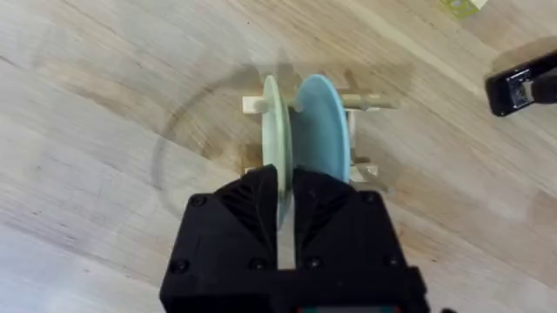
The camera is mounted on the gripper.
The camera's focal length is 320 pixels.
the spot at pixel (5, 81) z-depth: 10 in
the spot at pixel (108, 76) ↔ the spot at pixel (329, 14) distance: 8 in
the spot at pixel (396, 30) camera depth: 12 in
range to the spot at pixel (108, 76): 11 in
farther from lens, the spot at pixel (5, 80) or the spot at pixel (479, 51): the spot at pixel (479, 51)
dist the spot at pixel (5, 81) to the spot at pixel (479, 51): 17 in
